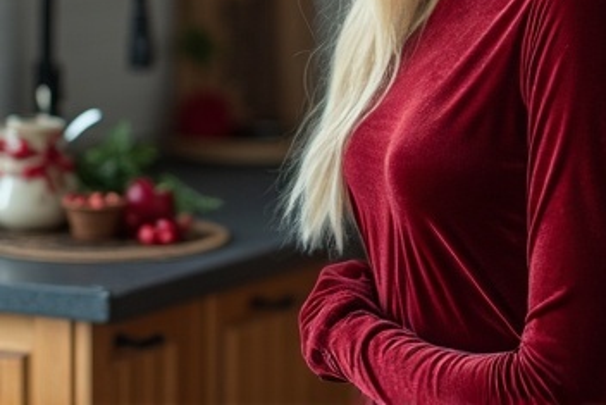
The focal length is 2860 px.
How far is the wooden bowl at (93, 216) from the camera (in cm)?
488.5
